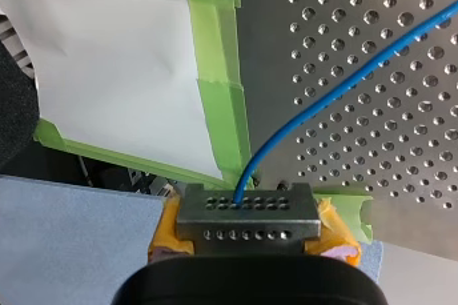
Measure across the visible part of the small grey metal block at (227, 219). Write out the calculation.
Actual span ≈ 4.1 cm
Edge pixels: (177, 219), (318, 219)
Apparent span = 318 - 177 = 141 px
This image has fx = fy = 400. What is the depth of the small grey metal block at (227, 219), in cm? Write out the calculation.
Distance from the camera = focal length × actual span / apparent span = 400 × 4.1 / 141 = 11.6 cm
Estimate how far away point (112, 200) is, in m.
0.470
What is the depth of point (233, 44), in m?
0.307
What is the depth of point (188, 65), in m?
0.341
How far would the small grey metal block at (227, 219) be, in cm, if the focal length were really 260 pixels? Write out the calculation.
Distance from the camera = focal length × actual span / apparent span = 260 × 4.1 / 141 = 7.6 cm
